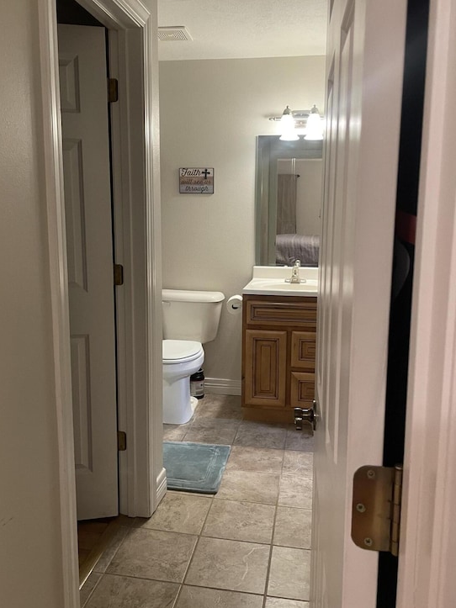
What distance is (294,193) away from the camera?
3.68 meters

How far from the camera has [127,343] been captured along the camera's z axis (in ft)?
7.35

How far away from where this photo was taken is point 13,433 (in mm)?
1288

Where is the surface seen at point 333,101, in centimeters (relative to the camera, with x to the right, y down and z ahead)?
(18, -34, 88)

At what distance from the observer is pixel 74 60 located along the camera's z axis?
2.08 m

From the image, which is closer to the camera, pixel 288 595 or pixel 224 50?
pixel 288 595

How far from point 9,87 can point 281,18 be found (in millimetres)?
2094

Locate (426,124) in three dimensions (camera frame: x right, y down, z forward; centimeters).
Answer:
(16, -14, 42)

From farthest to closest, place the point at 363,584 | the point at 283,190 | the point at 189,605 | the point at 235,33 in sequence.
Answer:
the point at 283,190, the point at 235,33, the point at 189,605, the point at 363,584

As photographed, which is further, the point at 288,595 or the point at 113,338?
the point at 113,338

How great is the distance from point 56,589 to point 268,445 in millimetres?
1768

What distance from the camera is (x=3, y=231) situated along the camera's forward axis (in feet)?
4.00

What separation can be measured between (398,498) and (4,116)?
45.4 inches

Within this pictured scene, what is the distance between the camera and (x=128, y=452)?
231 centimetres

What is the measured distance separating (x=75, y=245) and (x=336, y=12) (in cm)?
156

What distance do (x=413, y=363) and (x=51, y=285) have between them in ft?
3.88

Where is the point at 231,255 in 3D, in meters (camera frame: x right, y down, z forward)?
(0.03, -0.36, 3.84)

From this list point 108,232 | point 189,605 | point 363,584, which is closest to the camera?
point 363,584

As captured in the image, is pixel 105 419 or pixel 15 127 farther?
pixel 105 419

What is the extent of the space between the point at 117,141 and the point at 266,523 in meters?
1.77

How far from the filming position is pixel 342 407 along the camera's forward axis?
24.4 inches

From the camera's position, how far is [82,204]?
2150 mm

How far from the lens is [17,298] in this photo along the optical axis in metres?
1.29
